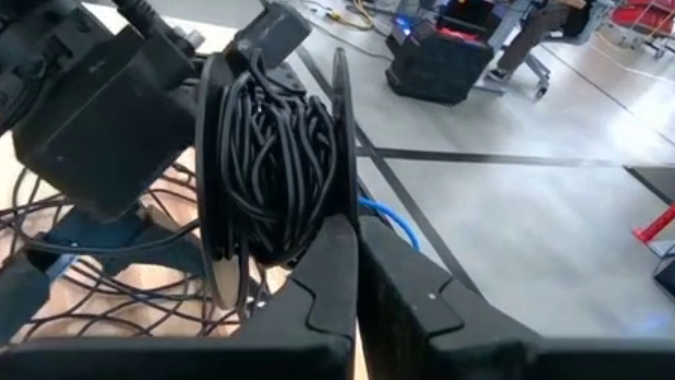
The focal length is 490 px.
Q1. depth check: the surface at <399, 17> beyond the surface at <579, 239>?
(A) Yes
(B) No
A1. (A) Yes

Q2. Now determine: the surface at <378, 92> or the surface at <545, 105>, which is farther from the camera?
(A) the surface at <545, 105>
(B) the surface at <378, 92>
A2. (A) the surface at <545, 105>

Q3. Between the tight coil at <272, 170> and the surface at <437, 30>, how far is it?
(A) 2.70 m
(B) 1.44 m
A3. (A) 2.70 m

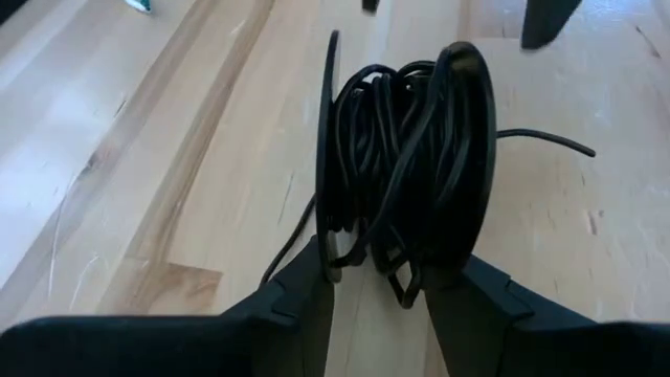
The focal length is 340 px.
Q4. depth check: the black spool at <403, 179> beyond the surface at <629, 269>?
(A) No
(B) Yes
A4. (A) No

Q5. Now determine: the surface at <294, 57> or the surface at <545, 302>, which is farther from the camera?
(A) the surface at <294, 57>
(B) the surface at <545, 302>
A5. (A) the surface at <294, 57>

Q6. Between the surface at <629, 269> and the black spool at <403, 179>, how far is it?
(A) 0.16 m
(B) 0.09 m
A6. (B) 0.09 m

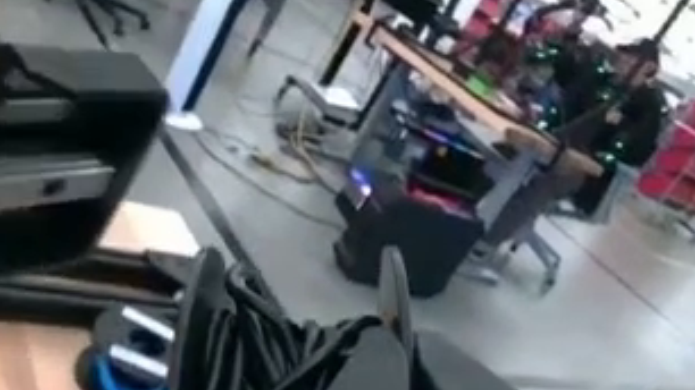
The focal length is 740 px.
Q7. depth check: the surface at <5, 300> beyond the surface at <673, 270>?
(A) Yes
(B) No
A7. (B) No

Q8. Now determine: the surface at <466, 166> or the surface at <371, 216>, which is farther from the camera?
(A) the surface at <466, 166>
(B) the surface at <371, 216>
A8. (A) the surface at <466, 166>

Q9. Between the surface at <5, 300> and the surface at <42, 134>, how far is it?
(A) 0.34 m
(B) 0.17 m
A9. (A) 0.34 m

